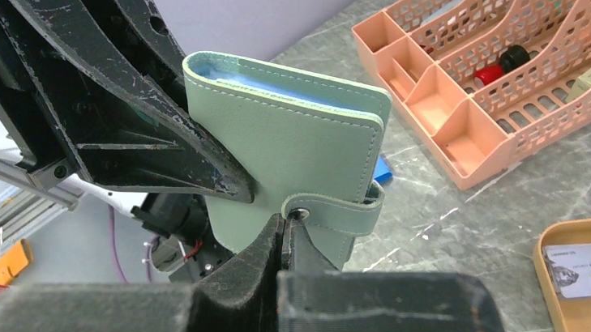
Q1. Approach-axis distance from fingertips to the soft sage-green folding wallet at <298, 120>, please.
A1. 0.007 m

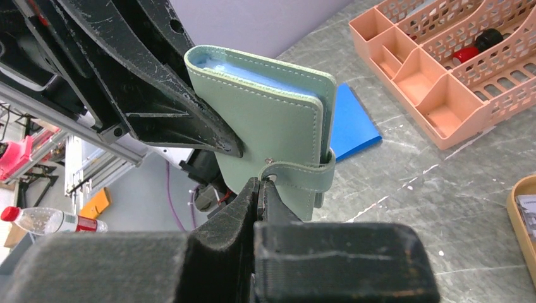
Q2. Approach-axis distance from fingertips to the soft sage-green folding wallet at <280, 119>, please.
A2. 0.013 m

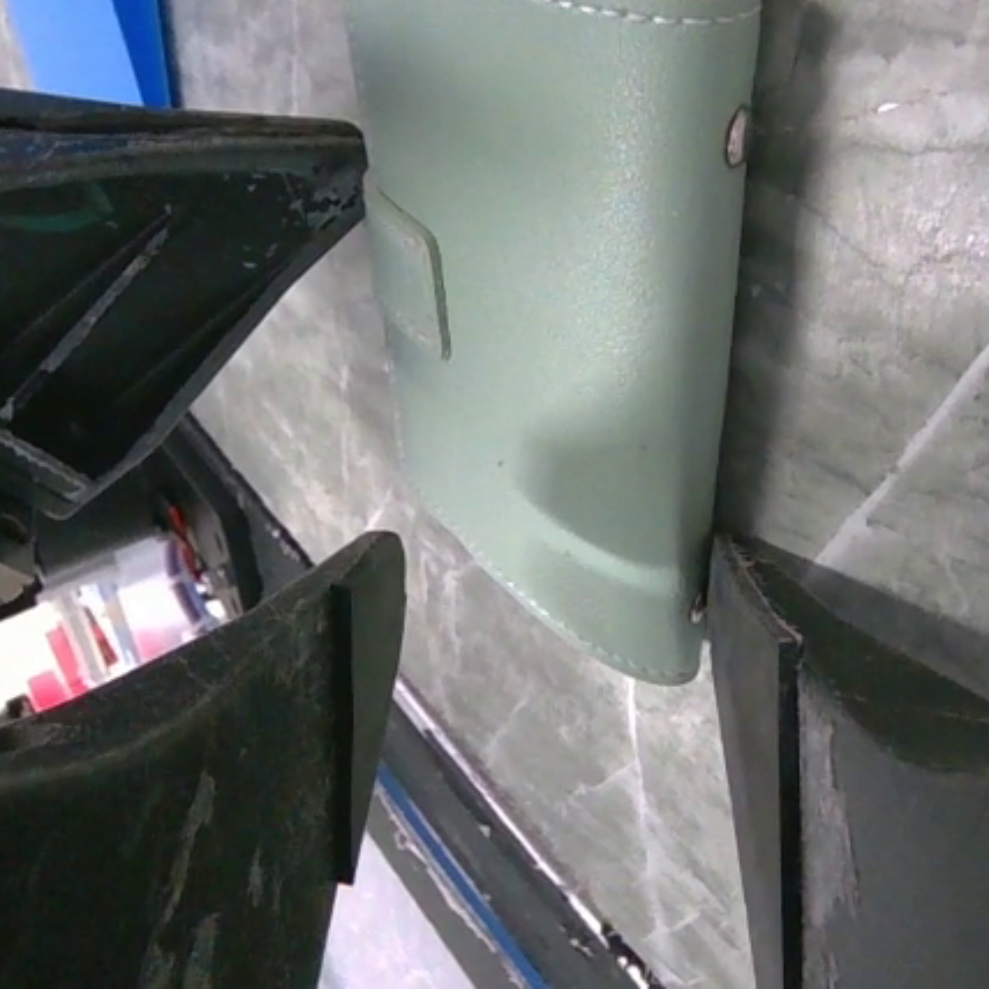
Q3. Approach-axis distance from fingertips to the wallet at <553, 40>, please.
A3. 0.024 m

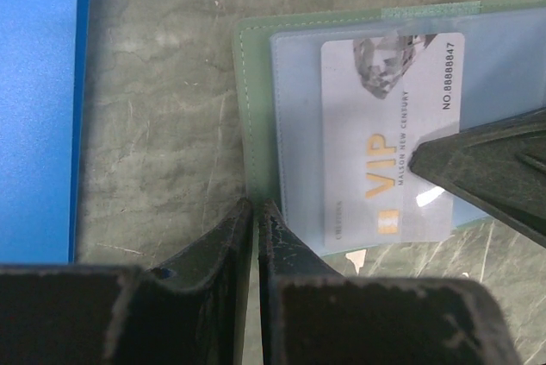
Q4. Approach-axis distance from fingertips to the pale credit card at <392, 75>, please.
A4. 0.034 m

